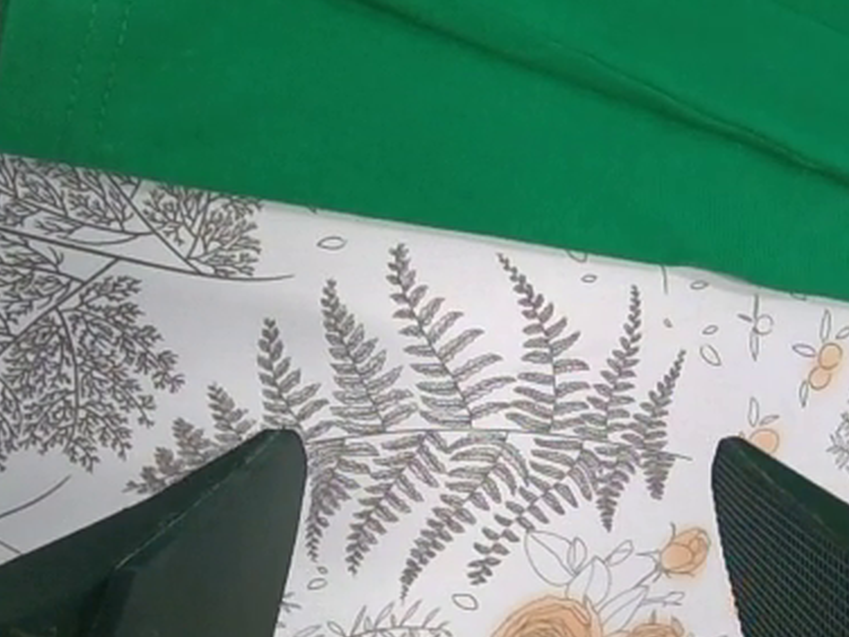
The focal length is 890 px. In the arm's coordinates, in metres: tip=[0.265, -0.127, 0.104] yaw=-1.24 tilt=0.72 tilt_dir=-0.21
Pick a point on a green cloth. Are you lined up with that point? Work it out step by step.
Green cloth: at (739, 35)
Going straight down, the gripper lands at: (360, 329)
Gap right in the image ≈ 0.104 m
Gap up in the image ≈ 0.074 m
Image right, in the arm's axes = (cos(yaw), sin(yaw)) = (cos(-1.24), sin(-1.24)) = (0.325, -0.946)
Image up, in the arm's axes = (-sin(yaw), cos(yaw)) = (0.946, 0.325)
Move = gap right × image right + gap up × image up = 0.104 × (0.325, -0.946) + 0.074 × (0.946, 0.325) = (0.104, -0.074) m
Target = tip + move = (0.265, -0.127) + (0.104, -0.074) = (0.369, -0.201) m
Length of the move = √(0.104² + (-0.074)²) = 0.128 m
Lined up (within 0.02 m)? 0.128 ≥ 0.02, so no
